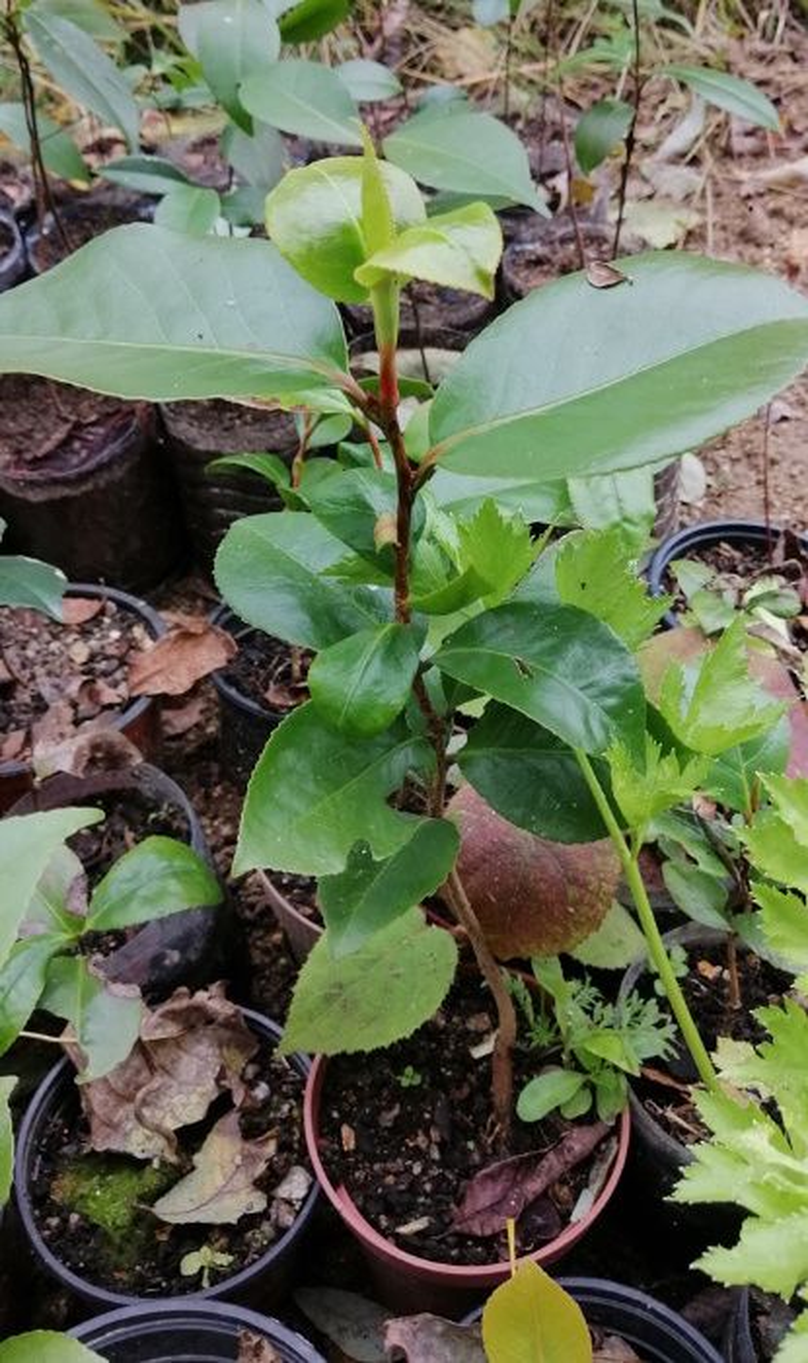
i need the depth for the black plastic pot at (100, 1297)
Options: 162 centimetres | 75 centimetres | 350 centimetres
75 centimetres

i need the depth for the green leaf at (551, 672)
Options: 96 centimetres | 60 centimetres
60 centimetres

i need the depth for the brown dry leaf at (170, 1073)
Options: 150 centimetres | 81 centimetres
81 centimetres

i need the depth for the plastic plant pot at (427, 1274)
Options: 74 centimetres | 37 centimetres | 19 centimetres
74 centimetres

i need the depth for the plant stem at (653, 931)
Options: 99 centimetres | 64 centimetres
64 centimetres

